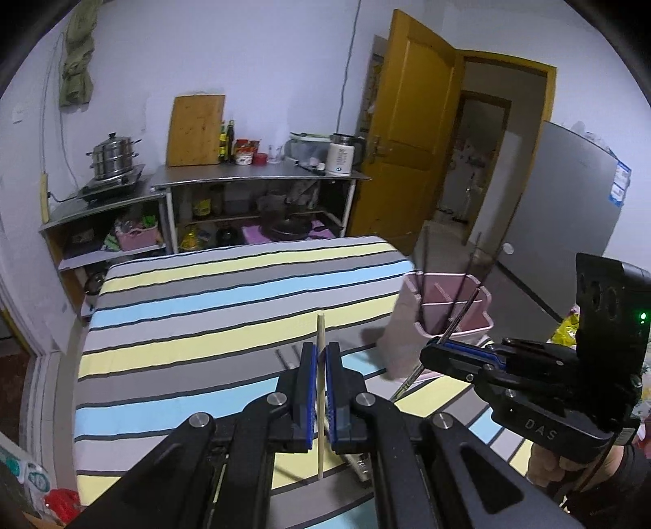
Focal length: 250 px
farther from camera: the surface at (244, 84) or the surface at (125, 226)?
the surface at (244, 84)

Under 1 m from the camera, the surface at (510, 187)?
no

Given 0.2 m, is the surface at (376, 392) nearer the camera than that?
no

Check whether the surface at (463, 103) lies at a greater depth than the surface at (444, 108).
yes

